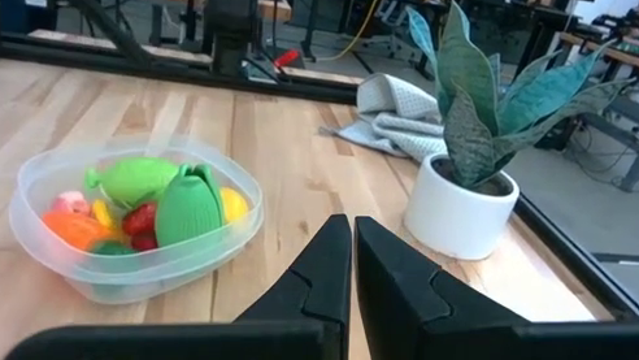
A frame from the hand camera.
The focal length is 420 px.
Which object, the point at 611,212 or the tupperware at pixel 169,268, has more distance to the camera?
point at 611,212

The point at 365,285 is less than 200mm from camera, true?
Yes

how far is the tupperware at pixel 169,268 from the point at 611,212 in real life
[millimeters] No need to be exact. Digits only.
2771

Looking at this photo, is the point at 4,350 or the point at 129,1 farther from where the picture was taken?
point at 129,1

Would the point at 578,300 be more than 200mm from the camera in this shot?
Yes

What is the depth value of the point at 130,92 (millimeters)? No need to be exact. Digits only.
617

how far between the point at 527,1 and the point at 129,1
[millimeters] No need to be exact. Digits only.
3726

